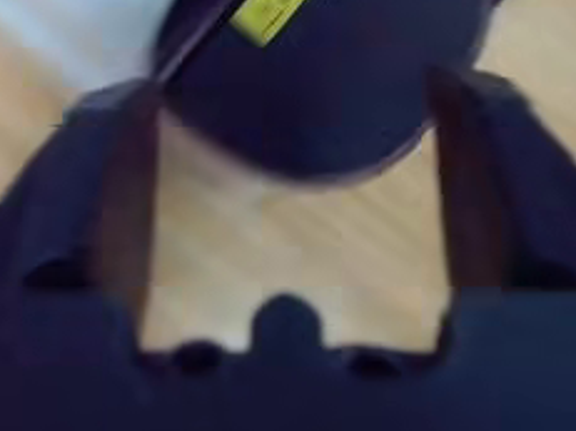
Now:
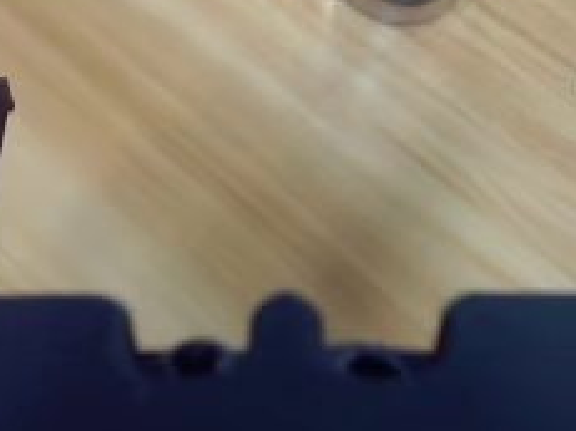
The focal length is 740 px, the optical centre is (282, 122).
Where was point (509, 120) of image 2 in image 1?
[347, 290]
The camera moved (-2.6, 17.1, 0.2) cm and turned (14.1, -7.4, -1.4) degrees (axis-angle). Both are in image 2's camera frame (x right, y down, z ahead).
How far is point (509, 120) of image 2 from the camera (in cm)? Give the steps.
Same point in image 1: (347, 290)
Lens distortion: small
Corrected for the turn = (347, 290) rotated by (-14.1, 7.4, 1.4) degrees = (449, 507)
Shift in y = 507 - 120 = 387 px
Pixels from centre = 507 - 122 = 385 px
Depth = (focal length × move down - pixels from centre × move ahead) / shift = (740 × 17.1 - 385 × 0.2) / 387 = (12654 - 77) / 387 = 12577 / 387 = 32.5 cm
